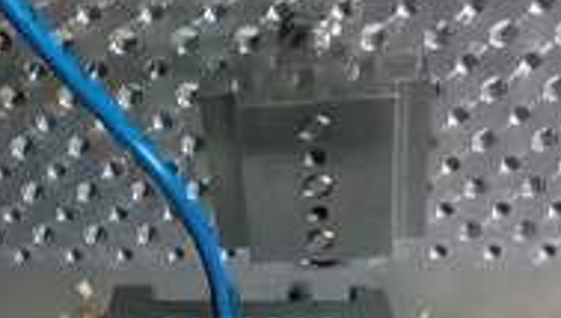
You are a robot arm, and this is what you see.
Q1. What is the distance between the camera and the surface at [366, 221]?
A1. The estimated depth of the surface at [366, 221] from the camera is 7.4 inches.

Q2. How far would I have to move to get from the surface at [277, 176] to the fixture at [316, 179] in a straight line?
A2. The direct distance between the surface at [277, 176] and the fixture at [316, 179] works out to 0.3 inches.

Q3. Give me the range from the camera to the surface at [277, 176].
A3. From the lens, the surface at [277, 176] is about 7.1 inches away.

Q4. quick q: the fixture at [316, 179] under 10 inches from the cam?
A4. yes

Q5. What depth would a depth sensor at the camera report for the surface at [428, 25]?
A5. The surface at [428, 25] is at a depth of 11.3 inches.

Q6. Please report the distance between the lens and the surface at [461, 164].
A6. The camera is separated from the surface at [461, 164] by 12.5 inches.

